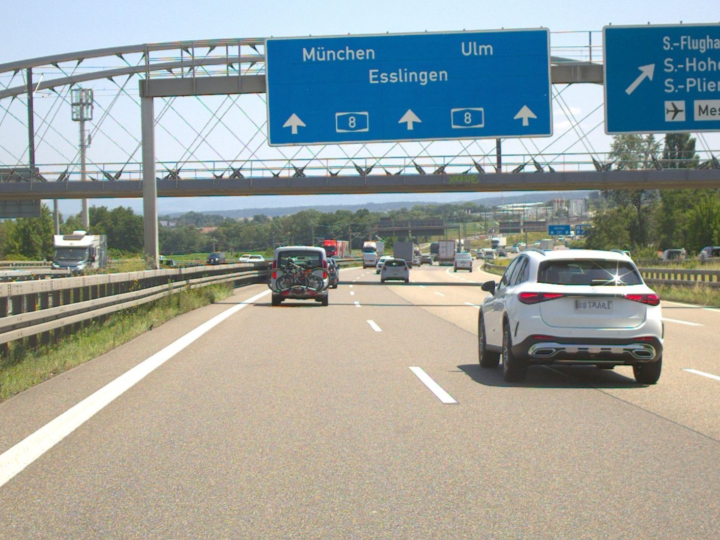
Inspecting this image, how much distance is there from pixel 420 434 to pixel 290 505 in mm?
4609

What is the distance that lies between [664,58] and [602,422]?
41365mm

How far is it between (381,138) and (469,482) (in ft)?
148

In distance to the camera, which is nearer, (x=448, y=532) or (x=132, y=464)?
(x=448, y=532)

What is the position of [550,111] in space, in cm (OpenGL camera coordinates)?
(618, 510, -5679)

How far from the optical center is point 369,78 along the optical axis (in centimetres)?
5673

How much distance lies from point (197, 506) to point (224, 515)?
1.21 ft

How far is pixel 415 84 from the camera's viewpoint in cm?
5674

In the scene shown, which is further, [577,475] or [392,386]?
[392,386]

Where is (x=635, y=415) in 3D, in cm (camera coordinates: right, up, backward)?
(279, -146, -1772)

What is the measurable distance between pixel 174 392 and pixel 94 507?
29.9 ft

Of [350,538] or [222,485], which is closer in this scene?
[350,538]

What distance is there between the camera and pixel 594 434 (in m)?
15.6

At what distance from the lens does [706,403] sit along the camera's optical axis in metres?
19.3

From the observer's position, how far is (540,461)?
44.2 feet

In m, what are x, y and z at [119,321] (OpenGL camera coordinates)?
(-4.88, -1.04, -35.34)

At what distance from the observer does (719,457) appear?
14.0m

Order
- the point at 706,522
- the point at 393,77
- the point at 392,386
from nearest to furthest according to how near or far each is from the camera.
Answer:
the point at 706,522
the point at 392,386
the point at 393,77

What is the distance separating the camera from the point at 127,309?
33159mm

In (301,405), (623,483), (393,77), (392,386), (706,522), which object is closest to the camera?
(706,522)

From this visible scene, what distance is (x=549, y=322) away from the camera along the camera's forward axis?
1953 centimetres

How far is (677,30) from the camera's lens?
56.8 metres

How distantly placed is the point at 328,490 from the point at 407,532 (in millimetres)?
1908
